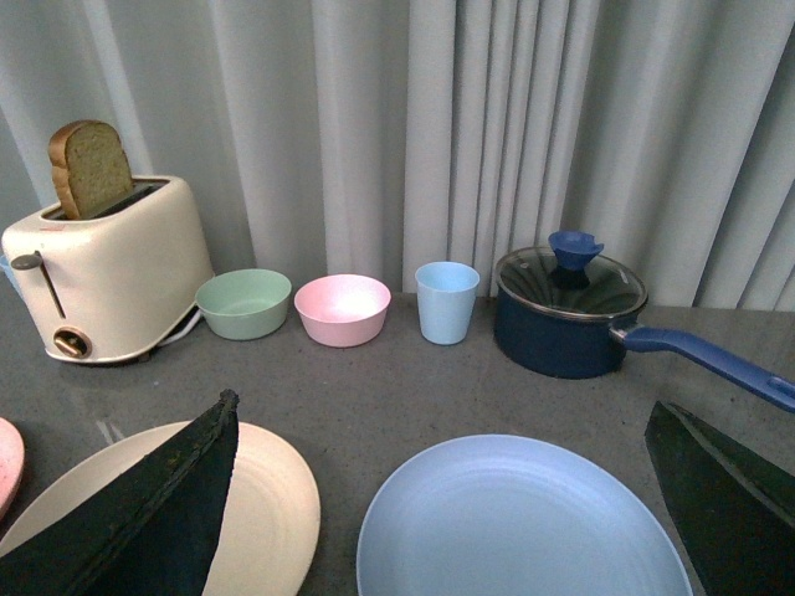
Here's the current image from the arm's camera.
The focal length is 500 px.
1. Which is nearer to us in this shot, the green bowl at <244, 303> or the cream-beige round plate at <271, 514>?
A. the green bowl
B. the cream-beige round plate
B
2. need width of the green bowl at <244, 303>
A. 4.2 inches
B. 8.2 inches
A
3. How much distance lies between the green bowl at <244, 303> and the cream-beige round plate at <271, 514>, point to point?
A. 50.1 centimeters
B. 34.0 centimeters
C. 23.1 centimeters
B
